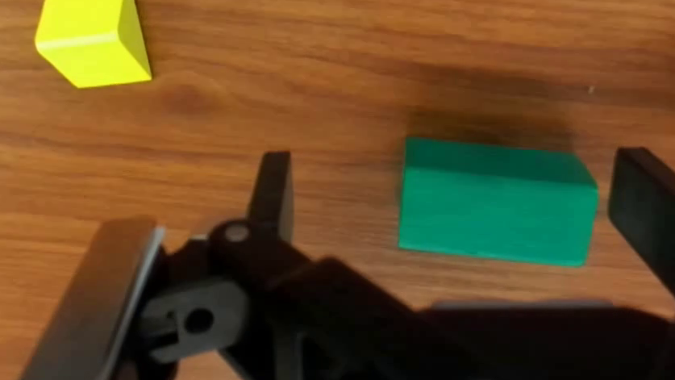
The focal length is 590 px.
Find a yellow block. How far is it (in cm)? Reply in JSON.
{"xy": [87, 31], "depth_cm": 19.1}
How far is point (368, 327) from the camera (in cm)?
8.2
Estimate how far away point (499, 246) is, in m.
0.181
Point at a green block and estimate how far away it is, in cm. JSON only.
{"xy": [500, 202], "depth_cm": 17.9}
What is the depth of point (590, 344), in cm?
8.7
